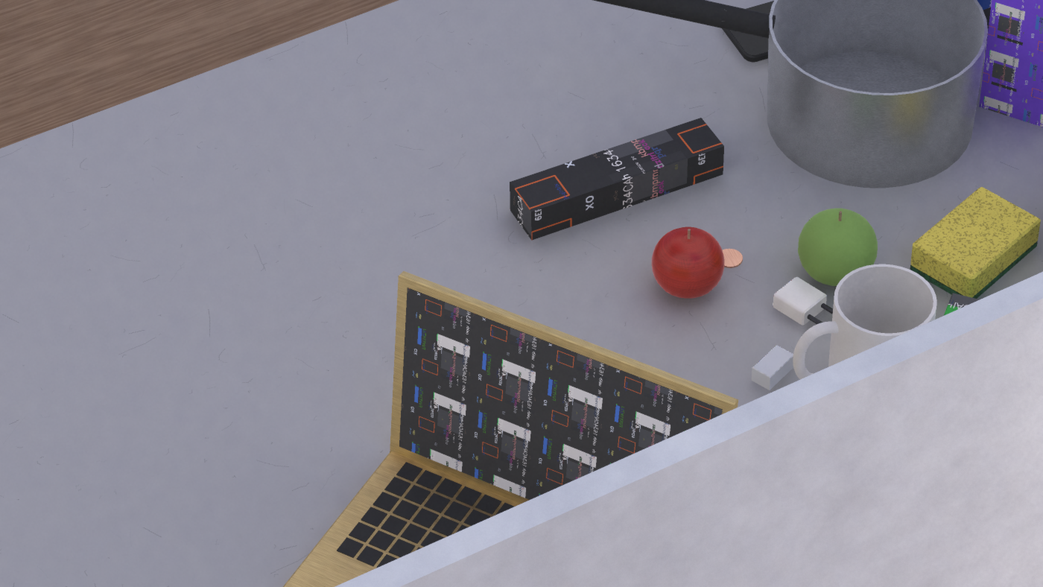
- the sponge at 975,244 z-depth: 2.73 metres.
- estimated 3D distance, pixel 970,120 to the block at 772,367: 0.36 metres.
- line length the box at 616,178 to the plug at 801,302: 0.21 metres.
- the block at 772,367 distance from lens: 2.65 metres.
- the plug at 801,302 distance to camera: 2.70 metres.
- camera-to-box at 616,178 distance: 2.79 metres.
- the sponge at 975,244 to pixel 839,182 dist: 0.16 metres.
